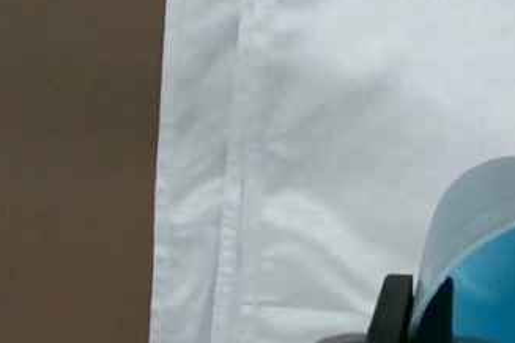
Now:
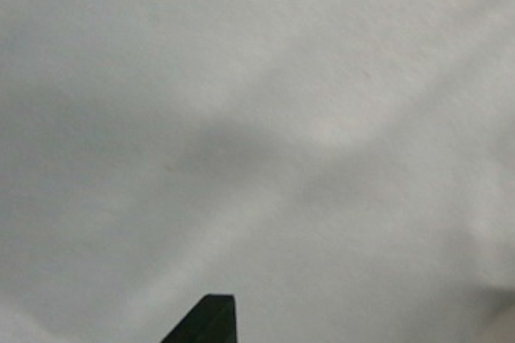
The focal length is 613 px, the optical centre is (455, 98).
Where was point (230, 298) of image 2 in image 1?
on the gripper
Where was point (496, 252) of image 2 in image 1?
out of view
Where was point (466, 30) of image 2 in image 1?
out of view
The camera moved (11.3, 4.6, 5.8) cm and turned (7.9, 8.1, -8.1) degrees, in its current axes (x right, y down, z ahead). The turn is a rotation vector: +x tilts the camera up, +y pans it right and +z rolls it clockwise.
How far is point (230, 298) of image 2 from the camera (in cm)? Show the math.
Match in image 1: it moves with the camera, so can't triangulate
Estimated depth ≈ 15.0 cm
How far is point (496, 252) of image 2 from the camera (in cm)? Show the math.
Match in image 1: out of view, so can't triangulate
Estimated depth ≈ 29.4 cm
